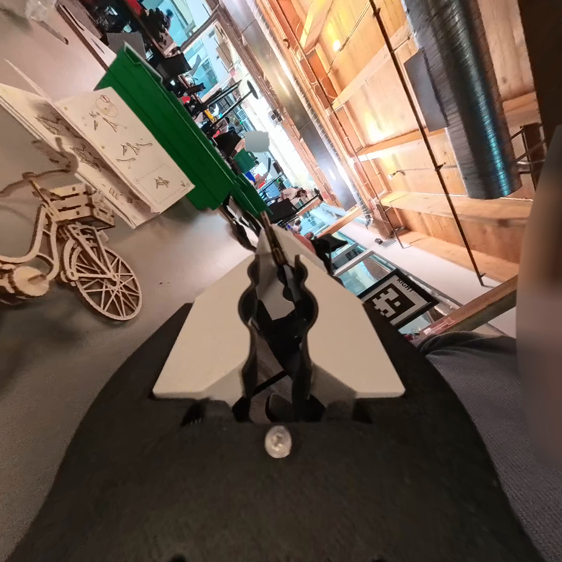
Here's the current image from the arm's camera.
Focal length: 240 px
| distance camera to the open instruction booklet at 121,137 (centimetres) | 33 |
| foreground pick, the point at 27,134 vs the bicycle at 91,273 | bicycle at 91,273 |
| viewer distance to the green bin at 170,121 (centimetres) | 45 |
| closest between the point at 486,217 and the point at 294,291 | point at 294,291 |
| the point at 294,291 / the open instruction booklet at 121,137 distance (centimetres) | 34 |
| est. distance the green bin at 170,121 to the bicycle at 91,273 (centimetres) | 42 |
